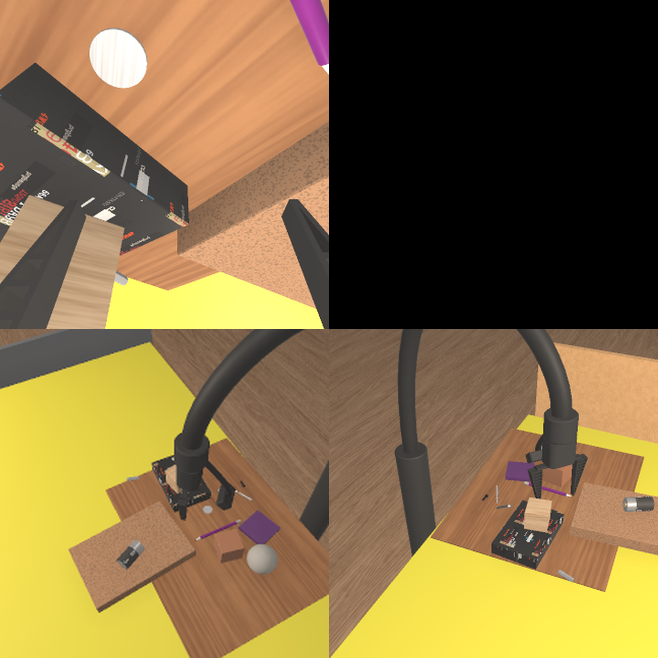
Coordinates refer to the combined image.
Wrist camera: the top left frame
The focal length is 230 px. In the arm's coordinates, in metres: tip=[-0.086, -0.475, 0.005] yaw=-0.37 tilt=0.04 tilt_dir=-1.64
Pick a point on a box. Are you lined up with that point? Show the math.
Box: at (46, 165)
Where the gripper would land: (182, 142)
Offset right in the image ≈ -0.058 m
Offset up in the image ≈ 0.013 m (measured parallel to the ground, though from here the point appears below the landing spot)
Image right, in the arm's axes = (cos(yaw), sin(yaw)) = (cos(-0.37), sin(-0.37)) = (0.932, -0.362)
Image up, in the arm's axes = (-sin(yaw), cos(yaw)) = (0.362, 0.932)
Move = offset right * image right + offset up * image up = -0.058 * (0.932, -0.362) + 0.013 * (0.362, 0.932) = (-0.049, 0.033) m
Target = tip + move = (-0.086, -0.475) + (-0.049, 0.033) = (-0.135, -0.442) m
Distance to move = sqrt((-0.049)^2 + 0.033^2) = 0.059 m
Lined up (within 0.02 m)? 0.059 >= 0.02, so no
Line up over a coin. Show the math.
Coin: at (118, 57)
Where the gripper would land: (182, 142)
Offset right in the image ≈ -0.026 m
Offset up in the image ≈ 0.047 m
Image right, in the arm's axes = (cos(yaw), sin(yaw)) = (cos(-0.37), sin(-0.37)) = (0.932, -0.362)
Image up, in the arm's axes = (-sin(yaw), cos(yaw)) = (0.362, 0.932)
Move = offset right * image right + offset up * image up = -0.026 * (0.932, -0.362) + 0.047 * (0.362, 0.932) = (-0.007, 0.053) m
Target = tip + move = (-0.086, -0.475) + (-0.007, 0.053) = (-0.093, -0.422) m
Distance to move = sqrt((-0.007)^2 + 0.053^2) = 0.053 m
Lined up before the move (within 0.02 m)? 0.053 >= 0.02, so no
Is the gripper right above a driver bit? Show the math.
Driver bit: at (121, 279)
Where the gripper would land: (182, 142)
Offset right in the image ≈ -0.067 m
Offset up in the image ≈ -0.183 m
Image right, in the arm's axes = (cos(yaw), sin(yaw)) = (cos(-0.37), sin(-0.37)) = (0.932, -0.362)
Image up, in the arm's axes = (-sin(yaw), cos(yaw)) = (0.362, 0.932)
Move = offset right * image right + offset up * image up = -0.067 * (0.932, -0.362) + (-0.183) * (0.362, 0.932) = (-0.129, -0.146) m
Target = tip + move = (-0.086, -0.475) + (-0.129, -0.146) = (-0.215, -0.621) m
Distance to move = sqrt((-0.129)^2 + (-0.146)^2) = 0.195 m
Lined up (within 0.02 m)? 0.195 >= 0.02, so no
